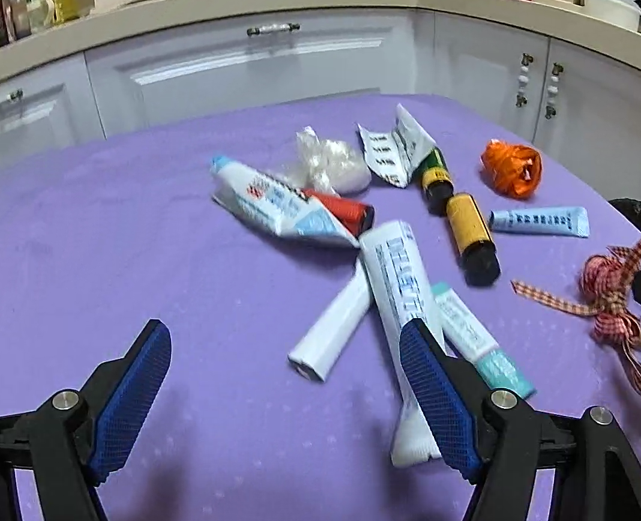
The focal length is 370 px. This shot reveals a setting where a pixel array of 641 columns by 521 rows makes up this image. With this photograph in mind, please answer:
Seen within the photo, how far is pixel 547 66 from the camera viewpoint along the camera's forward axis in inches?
22.22

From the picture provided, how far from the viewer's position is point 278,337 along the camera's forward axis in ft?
0.621

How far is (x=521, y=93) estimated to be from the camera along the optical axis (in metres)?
0.634

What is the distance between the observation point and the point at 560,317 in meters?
0.190

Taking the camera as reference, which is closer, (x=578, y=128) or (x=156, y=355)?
(x=156, y=355)

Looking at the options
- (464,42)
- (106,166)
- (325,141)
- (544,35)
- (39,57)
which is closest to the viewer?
(325,141)

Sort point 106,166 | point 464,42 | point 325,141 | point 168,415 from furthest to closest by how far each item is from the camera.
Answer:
point 464,42 → point 106,166 → point 325,141 → point 168,415

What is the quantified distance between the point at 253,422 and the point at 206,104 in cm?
71.9

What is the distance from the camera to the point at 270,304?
0.676ft

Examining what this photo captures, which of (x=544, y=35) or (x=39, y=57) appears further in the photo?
(x=544, y=35)

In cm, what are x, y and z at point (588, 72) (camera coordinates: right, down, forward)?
(51.4, -33.0, 49.1)

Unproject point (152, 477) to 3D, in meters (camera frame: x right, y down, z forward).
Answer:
(-0.069, 0.096, 0.128)

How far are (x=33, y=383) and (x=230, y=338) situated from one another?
0.121 m

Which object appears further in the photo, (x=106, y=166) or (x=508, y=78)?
(x=508, y=78)

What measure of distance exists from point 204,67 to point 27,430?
76.2 centimetres

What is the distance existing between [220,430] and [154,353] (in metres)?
0.072

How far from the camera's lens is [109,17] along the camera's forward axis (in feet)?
1.610

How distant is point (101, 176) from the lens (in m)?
0.331

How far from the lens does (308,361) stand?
166 mm

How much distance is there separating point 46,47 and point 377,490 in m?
0.786

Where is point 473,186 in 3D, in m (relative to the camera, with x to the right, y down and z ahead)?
(0.132, -0.060, 0.295)

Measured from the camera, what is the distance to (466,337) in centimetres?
17.6
